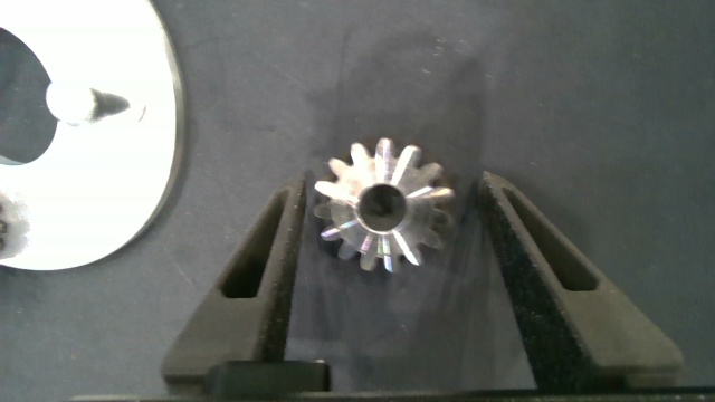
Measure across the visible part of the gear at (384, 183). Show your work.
Actual size: about 3.8 cm
Edge pixels: (378, 258), (388, 140)
Size in pixels = sqrt((388 - 378)^2 + (258 - 140)^2) = 118 px
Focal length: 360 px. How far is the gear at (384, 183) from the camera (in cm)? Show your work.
Distance from the camera = focal length * actual size / size in pixels = 360 * 3.8 / 118 = 11.6 cm
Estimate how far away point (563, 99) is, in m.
0.12
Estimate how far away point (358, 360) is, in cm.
15.3
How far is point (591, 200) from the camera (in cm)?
12.6
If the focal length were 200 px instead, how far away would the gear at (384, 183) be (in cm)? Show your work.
Distance from the camera = focal length * actual size / size in pixels = 200 * 3.8 / 118 = 6.4 cm
